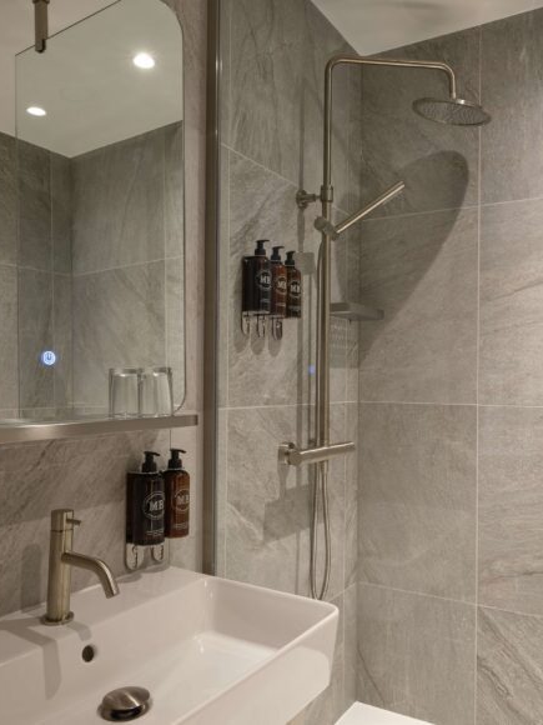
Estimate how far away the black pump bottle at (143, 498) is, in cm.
119.3
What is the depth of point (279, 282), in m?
1.465
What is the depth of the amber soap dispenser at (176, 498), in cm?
124.1
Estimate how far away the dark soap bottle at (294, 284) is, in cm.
148.9
